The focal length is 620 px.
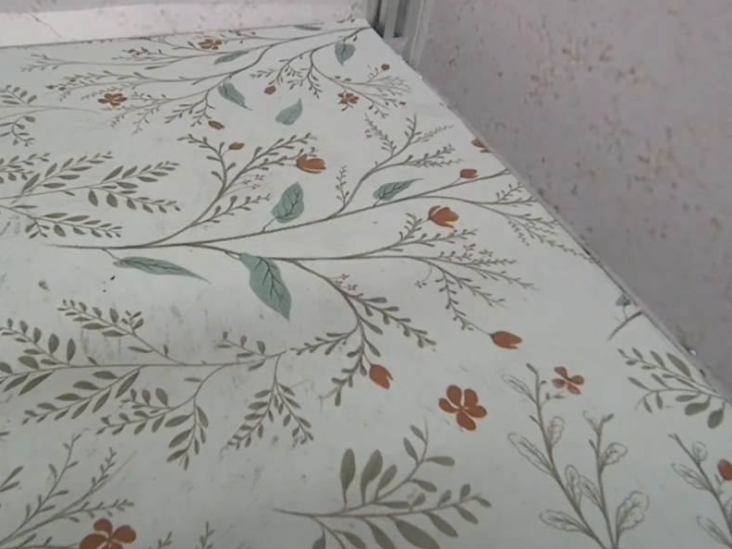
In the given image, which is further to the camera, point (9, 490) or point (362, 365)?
point (362, 365)

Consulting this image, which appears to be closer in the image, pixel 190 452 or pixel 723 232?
pixel 190 452

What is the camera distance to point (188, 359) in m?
0.229

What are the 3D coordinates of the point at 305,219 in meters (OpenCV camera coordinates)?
(-0.031, -0.025, 0.295)

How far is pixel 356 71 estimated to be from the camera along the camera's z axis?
40.8 centimetres

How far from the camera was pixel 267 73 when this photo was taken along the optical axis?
39.0cm

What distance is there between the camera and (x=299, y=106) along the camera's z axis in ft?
1.201

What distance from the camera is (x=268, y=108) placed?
36.2 cm

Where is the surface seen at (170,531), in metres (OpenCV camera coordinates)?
(-0.060, 0.072, 0.185)

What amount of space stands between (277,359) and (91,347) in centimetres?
7.1

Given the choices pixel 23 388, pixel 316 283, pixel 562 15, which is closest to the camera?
pixel 23 388

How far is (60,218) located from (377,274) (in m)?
0.148

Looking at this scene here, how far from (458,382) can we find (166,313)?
117 millimetres

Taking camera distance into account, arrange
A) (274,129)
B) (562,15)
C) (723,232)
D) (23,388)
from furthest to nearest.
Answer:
(562,15), (274,129), (723,232), (23,388)

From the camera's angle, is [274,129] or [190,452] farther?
[274,129]

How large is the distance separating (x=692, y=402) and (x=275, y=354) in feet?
0.519

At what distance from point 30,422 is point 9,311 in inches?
2.06

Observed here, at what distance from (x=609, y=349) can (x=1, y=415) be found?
0.231 metres

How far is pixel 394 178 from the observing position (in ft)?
1.078

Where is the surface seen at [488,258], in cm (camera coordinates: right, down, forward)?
(5.4, -0.8, 29.5)

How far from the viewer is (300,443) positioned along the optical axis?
0.701ft

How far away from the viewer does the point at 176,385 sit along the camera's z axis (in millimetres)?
220

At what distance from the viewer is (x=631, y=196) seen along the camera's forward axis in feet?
1.165
